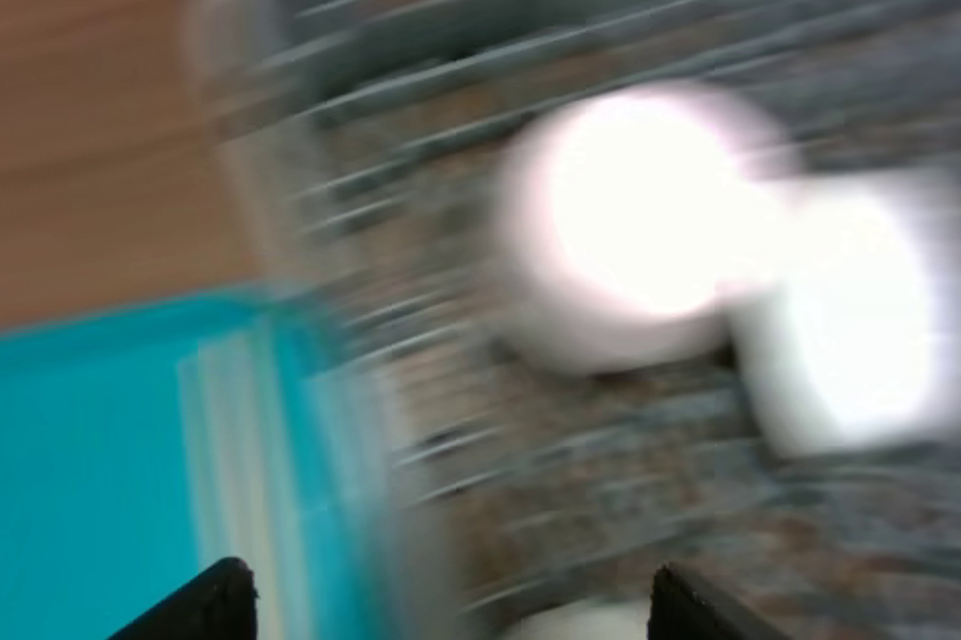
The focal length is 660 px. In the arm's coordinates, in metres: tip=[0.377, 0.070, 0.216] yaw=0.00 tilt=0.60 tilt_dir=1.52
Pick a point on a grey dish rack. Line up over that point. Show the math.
Grey dish rack: at (911, 556)
Going straight down, the gripper lands at: (437, 508)
Gap right in the picture: about 0.212 m
Gap up in the picture: about -0.020 m
Picture right, in the arm's axes = (cos(yaw), sin(yaw)) = (cos(0.00), sin(0.00)) = (1.000, 0.000)
Picture up, in the arm's axes = (-sin(yaw), cos(yaw)) = (0.000, 1.000)
Move = gap right * picture right + gap up * picture up = 0.212 * (1.000, 0.000) + (-0.020) * (0.000, 1.000) = (0.212, -0.020) m
New position = tip + move = (0.377, 0.070) + (0.212, -0.020) = (0.589, 0.050) m
Distance to move = sqrt(0.212^2 + (-0.020)^2) = 0.213 m
Lined up before the move (within 0.02 m)? 0.213 >= 0.02, so no
